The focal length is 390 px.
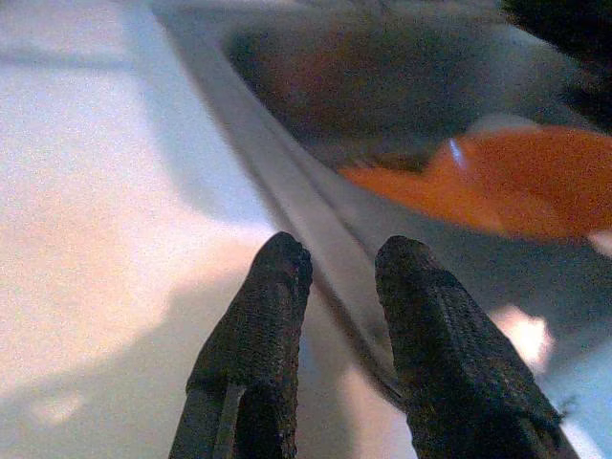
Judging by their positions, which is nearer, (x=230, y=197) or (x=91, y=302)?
(x=91, y=302)

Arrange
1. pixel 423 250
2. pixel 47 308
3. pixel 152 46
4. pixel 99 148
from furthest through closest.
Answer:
pixel 152 46 → pixel 99 148 → pixel 47 308 → pixel 423 250

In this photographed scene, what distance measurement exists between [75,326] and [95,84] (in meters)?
0.200

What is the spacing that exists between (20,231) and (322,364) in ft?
0.412

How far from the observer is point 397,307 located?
0.267 feet

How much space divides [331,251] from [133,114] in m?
0.168

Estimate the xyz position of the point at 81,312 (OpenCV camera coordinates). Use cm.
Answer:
(-7.3, 2.6, 12.5)

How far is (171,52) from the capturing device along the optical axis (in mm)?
320

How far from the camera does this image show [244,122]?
190 mm

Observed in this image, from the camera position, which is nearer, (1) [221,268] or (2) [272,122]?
(1) [221,268]

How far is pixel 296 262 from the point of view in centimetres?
9.1

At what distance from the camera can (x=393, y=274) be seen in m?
0.088

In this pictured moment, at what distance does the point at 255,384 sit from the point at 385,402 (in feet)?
0.211

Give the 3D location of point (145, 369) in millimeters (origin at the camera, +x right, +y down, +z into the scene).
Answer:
(-47, 40, 113)

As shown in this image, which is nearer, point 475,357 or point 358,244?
point 475,357

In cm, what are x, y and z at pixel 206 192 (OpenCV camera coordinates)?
(-4.7, -1.8, 18.0)

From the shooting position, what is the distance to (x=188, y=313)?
12.9 centimetres

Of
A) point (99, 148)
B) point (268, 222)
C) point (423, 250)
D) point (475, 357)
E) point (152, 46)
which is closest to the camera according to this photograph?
point (475, 357)

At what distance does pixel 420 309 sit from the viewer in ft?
0.235

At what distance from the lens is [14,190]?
0.167 metres

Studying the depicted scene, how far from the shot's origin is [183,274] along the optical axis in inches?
5.55

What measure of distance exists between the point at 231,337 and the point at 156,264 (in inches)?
3.48
